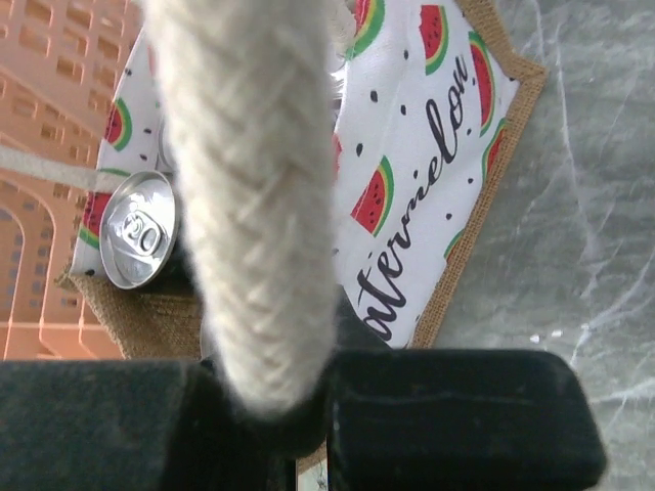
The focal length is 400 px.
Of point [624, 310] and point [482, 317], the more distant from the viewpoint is point [482, 317].
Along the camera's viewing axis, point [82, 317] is 32.0 cm out.
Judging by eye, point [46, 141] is 31.1 cm from the camera.
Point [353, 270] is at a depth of 15.0 cm.
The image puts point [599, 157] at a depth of 20.8 cm.
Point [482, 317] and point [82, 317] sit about 30.2 cm from each other.
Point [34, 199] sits 43.9 cm from the camera.
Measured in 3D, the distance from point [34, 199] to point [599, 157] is 52.3 cm.
